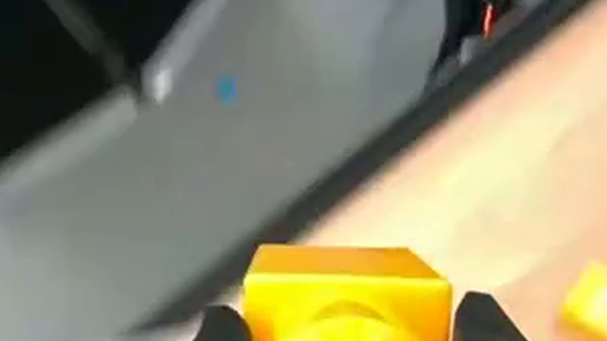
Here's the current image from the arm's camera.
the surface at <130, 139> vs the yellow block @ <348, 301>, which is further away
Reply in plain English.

Of the surface at <130, 139> and the yellow block @ <348, 301>, the more distant from the viewpoint is the surface at <130, 139>.

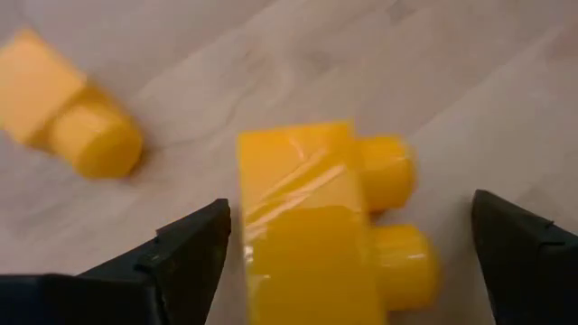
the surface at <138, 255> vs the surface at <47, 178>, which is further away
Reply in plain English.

Of the surface at <138, 255> and the surface at <47, 178>, the more distant from the viewpoint is the surface at <47, 178>.

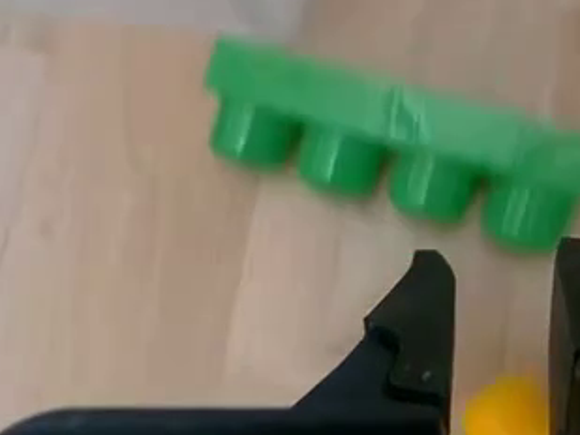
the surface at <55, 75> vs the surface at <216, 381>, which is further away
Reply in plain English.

Of the surface at <55, 75> and the surface at <216, 381>, the more distant from the viewpoint is the surface at <55, 75>.

